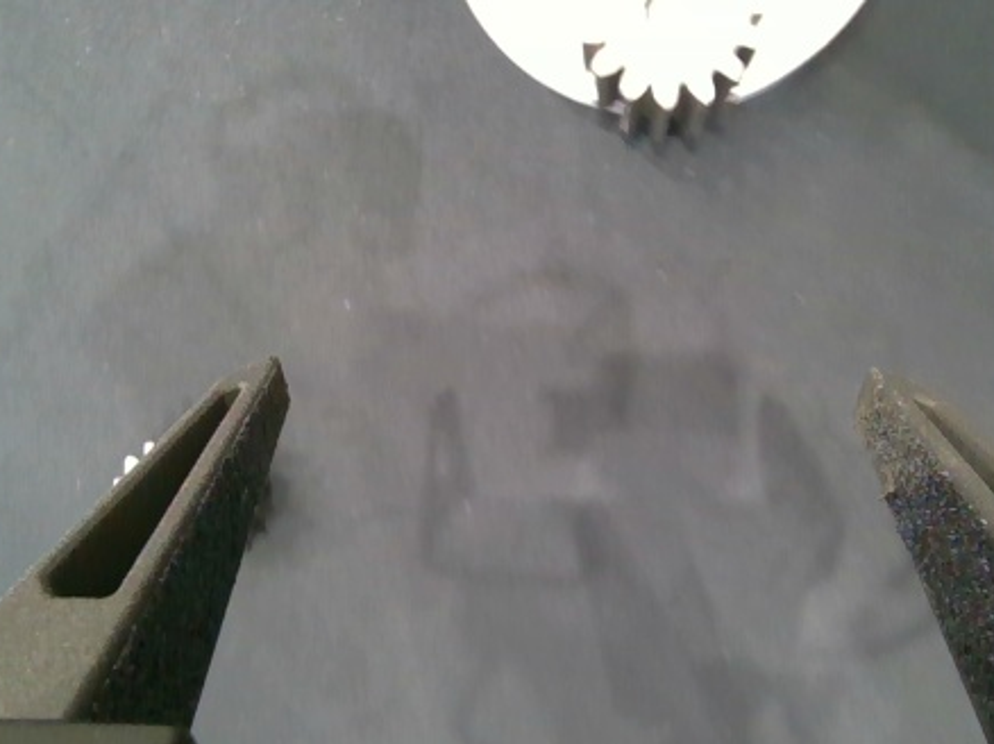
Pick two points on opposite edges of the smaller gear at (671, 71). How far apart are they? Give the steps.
True size ≈ 4.6 cm
Edges: (591, 71), (743, 71)
Size in the image = 743 - 591 = 152 px
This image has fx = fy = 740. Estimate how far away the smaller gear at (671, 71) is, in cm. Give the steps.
Depth = focal length * true size / size in the image = 740 * 4.6 / 152 = 22.4 cm
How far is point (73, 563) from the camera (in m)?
0.081
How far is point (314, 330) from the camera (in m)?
0.247
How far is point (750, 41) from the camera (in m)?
0.221
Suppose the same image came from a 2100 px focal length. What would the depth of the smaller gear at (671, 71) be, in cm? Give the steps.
Depth = focal length * true size / size in the image = 2100 * 4.6 / 152 = 63.6 cm
